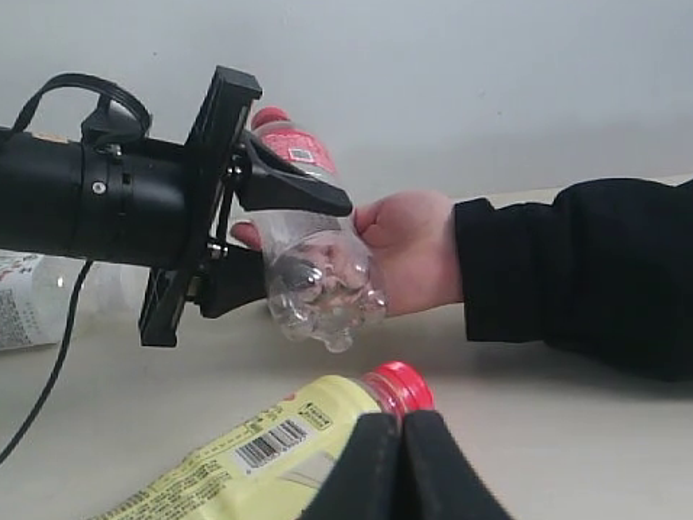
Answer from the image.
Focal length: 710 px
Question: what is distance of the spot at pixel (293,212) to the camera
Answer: Around 37.5cm

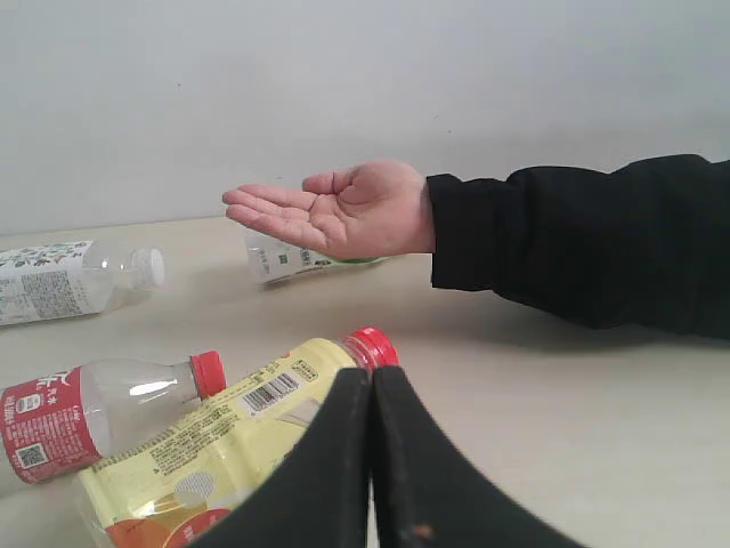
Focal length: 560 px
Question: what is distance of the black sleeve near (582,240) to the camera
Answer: Around 34.8cm

